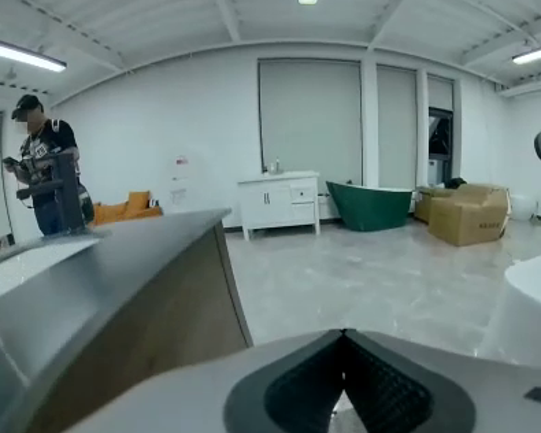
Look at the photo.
Input: I need the actual distance from the surface at <463, 155> to the surface at <404, 171>, not the on-screen one. (Unit: m)
Output: 1.23 m
Input: Which one's nearer, the surface at <260, 207> or the surface at <163, 206>?
Output: the surface at <260, 207>
Input: Depth ordering question: the surface at <147, 269> in front of the surface at <404, 171> relative to the camera? Yes or no?
Output: yes
Input: camera to the surface at <463, 155> distance pls
(Unit: m)
Output: 2.52 m
Input: Guess how far the surface at <199, 196> is from the lens. (Unit: m)
Output: 3.17 m
Input: i need the depth for the surface at <181, 310>
(Unit: m)
Output: 0.24 m
Input: how far between the surface at <147, 269> and the surface at <260, 207>
(Unit: m)
Output: 2.44 m
